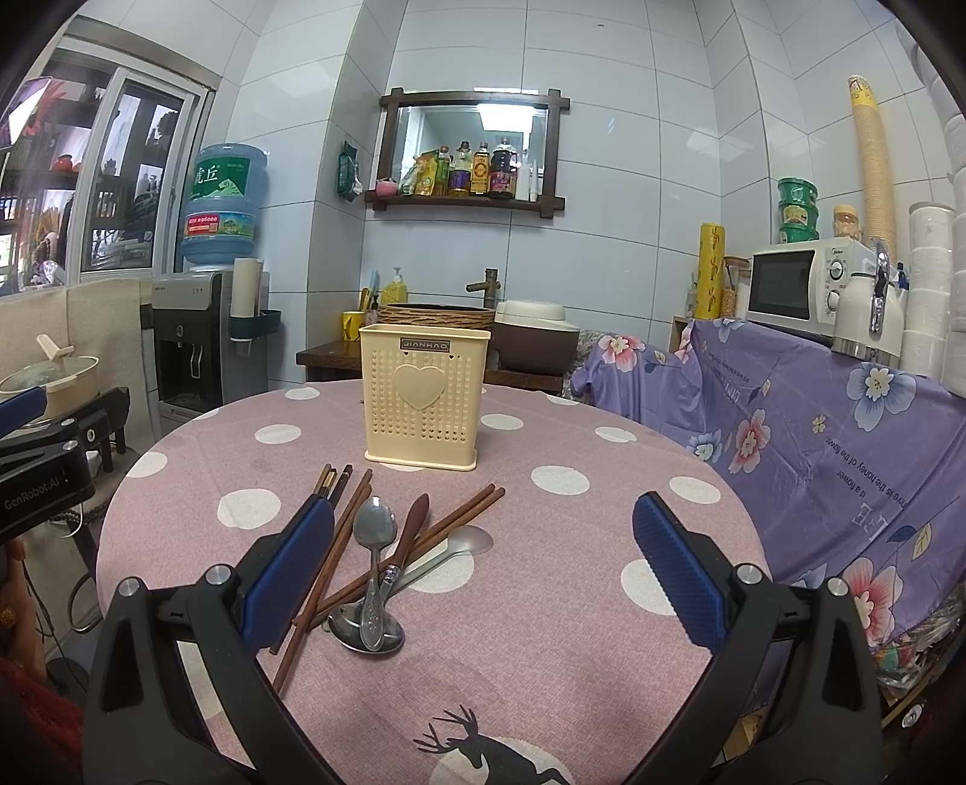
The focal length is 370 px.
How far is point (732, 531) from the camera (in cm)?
30.3
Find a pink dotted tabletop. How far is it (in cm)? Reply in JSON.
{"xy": [544, 634], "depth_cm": 19.9}
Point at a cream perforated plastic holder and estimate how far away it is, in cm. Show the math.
Position in the image: (423, 399)
Edges: (364, 392), (480, 401)
Size in the image = √((480 - 364)² + (401 - 392)²) = 116 px
Real size ≈ 13.0 cm
Distance = focal length × real size / size in the image = 370 × 13.0 / 116 = 41.5 cm
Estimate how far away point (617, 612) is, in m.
0.217
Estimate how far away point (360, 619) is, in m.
0.187
